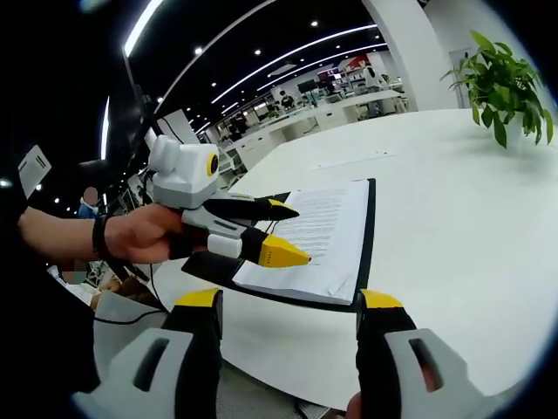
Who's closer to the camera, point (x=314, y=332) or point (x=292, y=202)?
Point (x=314, y=332)
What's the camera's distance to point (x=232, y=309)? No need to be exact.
28 cm
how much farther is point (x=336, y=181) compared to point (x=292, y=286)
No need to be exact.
22 cm
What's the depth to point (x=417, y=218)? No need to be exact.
25 cm
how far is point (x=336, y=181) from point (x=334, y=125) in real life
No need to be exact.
207 cm
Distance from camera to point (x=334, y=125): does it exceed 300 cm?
No
